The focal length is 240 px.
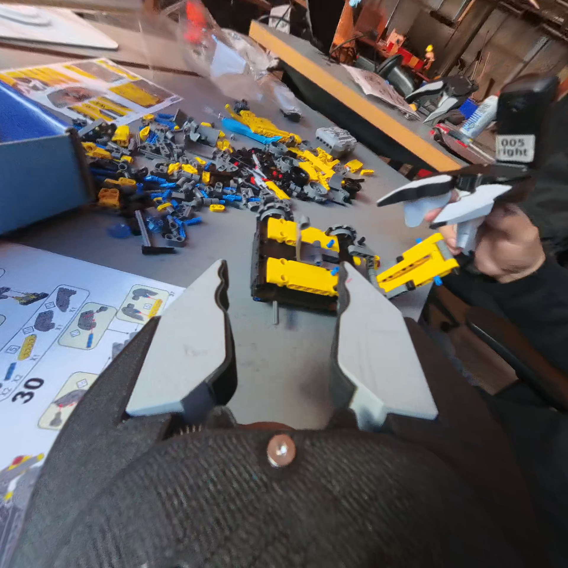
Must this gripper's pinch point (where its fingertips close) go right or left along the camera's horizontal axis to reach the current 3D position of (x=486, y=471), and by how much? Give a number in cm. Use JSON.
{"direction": "right", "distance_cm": 4.3}

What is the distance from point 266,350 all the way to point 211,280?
0.094m

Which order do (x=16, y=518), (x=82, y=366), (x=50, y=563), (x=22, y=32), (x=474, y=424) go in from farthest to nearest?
1. (x=22, y=32)
2. (x=82, y=366)
3. (x=16, y=518)
4. (x=474, y=424)
5. (x=50, y=563)

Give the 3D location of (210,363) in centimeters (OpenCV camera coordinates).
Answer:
(-2.2, 2.4, 7.2)

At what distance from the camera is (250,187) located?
298 millimetres

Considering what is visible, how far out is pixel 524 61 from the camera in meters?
4.424

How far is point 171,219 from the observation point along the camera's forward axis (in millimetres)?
219

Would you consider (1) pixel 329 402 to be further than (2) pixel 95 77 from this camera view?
No

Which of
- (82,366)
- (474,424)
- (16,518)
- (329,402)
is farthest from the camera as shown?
(329,402)

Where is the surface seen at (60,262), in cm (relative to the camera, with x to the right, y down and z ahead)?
(-15.5, -1.5, 16.5)

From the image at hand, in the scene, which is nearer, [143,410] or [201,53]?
[143,410]

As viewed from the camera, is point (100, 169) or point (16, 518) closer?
point (16, 518)

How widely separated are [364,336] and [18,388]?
0.167 m

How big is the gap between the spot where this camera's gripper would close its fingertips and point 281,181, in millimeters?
231

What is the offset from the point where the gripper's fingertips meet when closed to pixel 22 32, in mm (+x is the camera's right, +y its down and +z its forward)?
(-353, -324, 169)

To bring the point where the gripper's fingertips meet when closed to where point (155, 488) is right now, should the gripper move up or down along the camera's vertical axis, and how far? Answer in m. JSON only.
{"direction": "down", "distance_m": 0.053}

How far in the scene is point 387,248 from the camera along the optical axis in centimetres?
35.0

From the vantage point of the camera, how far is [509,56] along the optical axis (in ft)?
14.686

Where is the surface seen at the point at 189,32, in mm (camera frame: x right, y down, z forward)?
(-142, -378, 359)

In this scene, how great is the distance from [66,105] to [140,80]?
15.7 cm

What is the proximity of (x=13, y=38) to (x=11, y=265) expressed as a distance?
15.22 inches

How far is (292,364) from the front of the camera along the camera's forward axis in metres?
0.187

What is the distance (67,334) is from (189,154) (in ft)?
0.834

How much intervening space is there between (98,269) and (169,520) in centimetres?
18.1

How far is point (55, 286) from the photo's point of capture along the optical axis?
155 millimetres

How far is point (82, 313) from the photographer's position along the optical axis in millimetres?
152

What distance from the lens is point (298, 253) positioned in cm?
21.1
